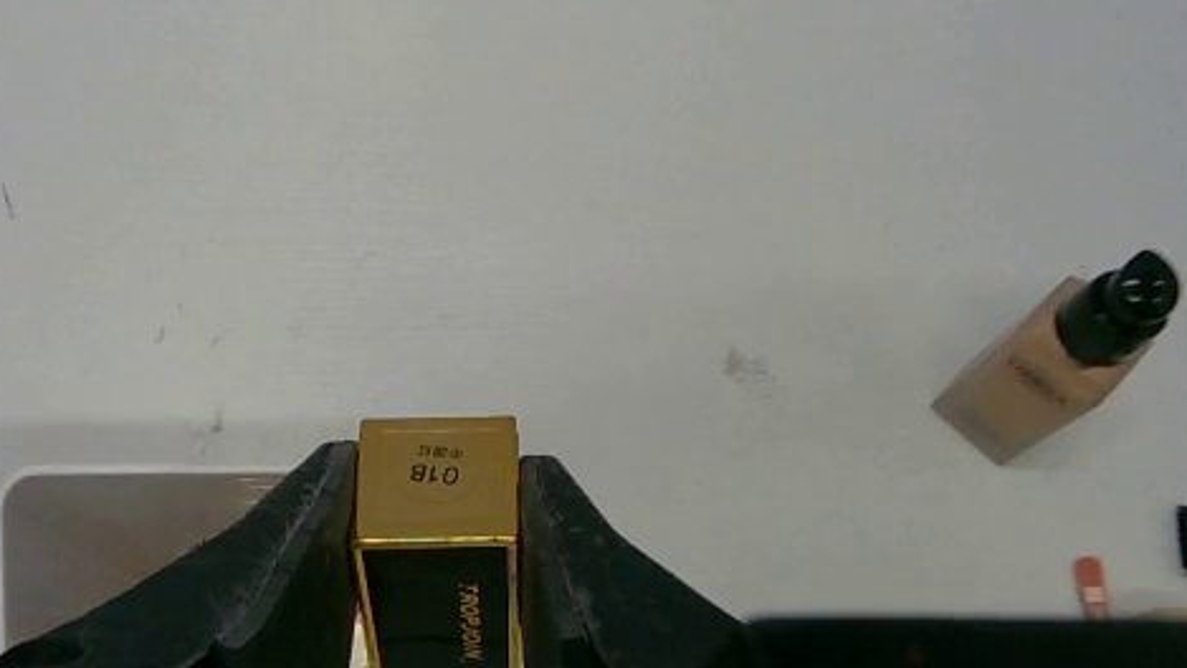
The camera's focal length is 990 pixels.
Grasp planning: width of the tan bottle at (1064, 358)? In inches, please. About 1.2in.
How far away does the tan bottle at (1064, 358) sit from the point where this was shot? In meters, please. About 0.288m.
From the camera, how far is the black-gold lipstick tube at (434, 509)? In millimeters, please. About 126mm.
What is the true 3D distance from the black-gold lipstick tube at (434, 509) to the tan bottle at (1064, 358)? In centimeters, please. About 24.1cm.
